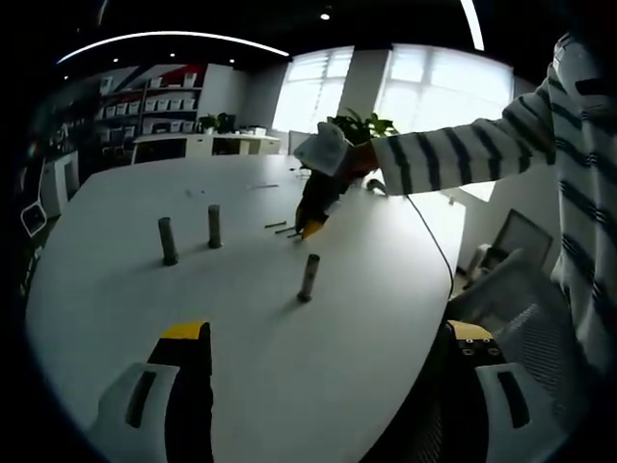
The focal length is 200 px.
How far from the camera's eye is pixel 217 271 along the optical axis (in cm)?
24.8

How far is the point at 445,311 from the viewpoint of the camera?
28.8 cm

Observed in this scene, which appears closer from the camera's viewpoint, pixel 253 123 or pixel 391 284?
pixel 391 284

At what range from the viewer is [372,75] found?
7.078ft

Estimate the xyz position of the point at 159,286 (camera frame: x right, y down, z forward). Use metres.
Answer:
(-0.205, 0.064, 0.189)

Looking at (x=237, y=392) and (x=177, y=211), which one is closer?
(x=237, y=392)

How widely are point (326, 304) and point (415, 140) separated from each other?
0.915 feet

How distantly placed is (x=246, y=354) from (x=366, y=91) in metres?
3.095

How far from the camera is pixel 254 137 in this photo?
289.5cm

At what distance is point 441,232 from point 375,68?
2.793 m

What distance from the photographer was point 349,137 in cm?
83.3

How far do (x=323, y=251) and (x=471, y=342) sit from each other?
297mm

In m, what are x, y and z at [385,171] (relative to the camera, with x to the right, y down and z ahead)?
(0.099, -0.102, 0.302)

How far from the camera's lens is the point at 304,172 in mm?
922

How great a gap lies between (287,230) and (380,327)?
251mm

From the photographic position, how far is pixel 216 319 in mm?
185

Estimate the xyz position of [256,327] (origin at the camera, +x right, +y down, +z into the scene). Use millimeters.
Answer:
(-70, 97, 193)

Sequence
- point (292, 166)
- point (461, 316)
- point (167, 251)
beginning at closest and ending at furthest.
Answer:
1. point (167, 251)
2. point (461, 316)
3. point (292, 166)

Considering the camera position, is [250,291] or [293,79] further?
[293,79]

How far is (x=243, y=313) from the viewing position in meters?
0.204

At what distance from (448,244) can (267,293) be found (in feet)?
1.812

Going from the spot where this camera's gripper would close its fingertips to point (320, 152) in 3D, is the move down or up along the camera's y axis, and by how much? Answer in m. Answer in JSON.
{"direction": "up", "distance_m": 0.176}

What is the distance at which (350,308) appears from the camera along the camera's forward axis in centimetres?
25.1

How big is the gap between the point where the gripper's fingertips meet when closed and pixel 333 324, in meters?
0.115

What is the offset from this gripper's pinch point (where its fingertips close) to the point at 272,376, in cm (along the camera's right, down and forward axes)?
(-4.9, 6.9, 3.3)

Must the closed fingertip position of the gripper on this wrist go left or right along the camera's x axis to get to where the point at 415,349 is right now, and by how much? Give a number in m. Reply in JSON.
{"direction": "right", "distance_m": 0.109}

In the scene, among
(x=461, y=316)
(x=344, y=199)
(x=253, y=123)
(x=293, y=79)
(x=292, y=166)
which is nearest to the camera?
(x=461, y=316)
